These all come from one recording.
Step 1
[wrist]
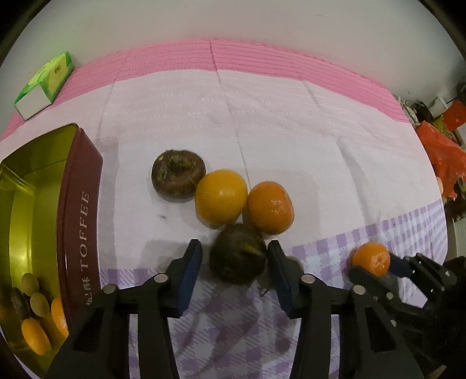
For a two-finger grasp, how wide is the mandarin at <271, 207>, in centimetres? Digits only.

3.0

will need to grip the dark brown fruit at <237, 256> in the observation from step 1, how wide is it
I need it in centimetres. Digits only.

3.6

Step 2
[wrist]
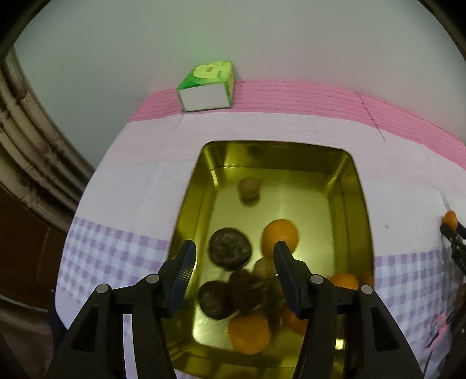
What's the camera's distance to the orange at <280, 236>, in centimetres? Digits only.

14.9

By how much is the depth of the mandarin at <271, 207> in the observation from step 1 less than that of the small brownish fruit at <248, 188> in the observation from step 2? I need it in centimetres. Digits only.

8.0

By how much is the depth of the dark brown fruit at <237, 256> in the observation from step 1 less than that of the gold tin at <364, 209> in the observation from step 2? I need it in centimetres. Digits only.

3.1

